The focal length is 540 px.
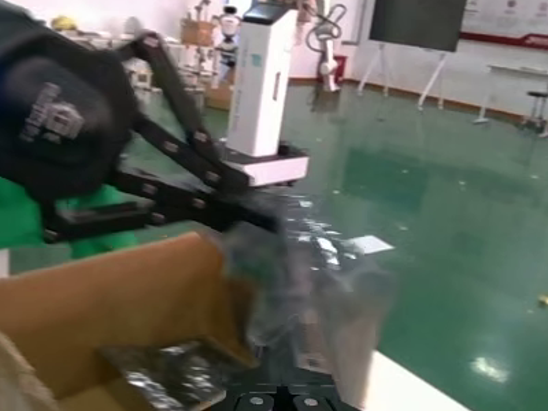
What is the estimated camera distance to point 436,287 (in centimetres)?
265.8

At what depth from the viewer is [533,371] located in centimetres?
212.7

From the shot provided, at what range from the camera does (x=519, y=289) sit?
2.760 meters

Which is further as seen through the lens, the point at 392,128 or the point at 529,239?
the point at 392,128

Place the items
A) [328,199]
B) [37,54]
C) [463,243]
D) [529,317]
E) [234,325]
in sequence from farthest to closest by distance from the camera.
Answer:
[328,199]
[463,243]
[529,317]
[234,325]
[37,54]

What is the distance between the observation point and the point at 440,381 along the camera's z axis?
6.551 feet

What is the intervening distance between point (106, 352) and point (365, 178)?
3.647 metres

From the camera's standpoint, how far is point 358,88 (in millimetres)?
7595

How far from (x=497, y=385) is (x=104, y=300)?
1.828 m

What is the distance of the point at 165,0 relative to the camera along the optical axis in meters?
6.232

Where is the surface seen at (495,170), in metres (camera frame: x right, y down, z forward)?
(1.956, -0.316, 4.836)

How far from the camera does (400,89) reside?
7254 mm

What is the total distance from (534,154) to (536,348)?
153.28 inches

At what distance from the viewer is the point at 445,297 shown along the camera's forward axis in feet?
8.431

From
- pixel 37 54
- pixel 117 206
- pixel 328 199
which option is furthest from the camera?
pixel 328 199

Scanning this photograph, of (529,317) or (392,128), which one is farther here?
(392,128)

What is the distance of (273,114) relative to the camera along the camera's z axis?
3352 mm

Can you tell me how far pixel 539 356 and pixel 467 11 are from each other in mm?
5420

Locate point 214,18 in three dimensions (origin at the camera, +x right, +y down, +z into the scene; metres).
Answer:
(-0.728, -2.284, 6.377)

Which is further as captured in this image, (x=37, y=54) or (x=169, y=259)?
(x=169, y=259)

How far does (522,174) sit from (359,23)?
3541 mm

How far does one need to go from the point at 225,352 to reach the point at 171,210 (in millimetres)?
466

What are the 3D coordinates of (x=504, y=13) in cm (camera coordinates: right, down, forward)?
(274.6, -229.4, 633.9)
